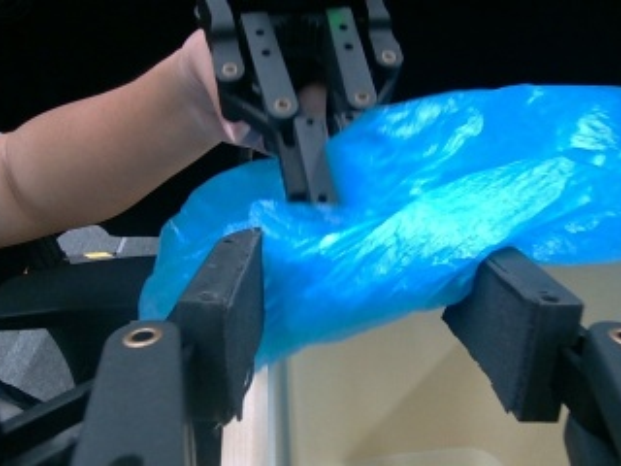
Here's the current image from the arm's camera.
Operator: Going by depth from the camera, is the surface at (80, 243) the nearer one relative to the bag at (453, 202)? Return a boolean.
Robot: false
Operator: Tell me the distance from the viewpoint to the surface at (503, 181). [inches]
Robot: That's 3.5 in.
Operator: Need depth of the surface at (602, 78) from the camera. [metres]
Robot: 1.320 m, roughly.
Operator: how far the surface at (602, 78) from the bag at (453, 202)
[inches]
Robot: Estimated: 63.3 in.
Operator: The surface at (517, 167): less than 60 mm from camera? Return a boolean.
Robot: false
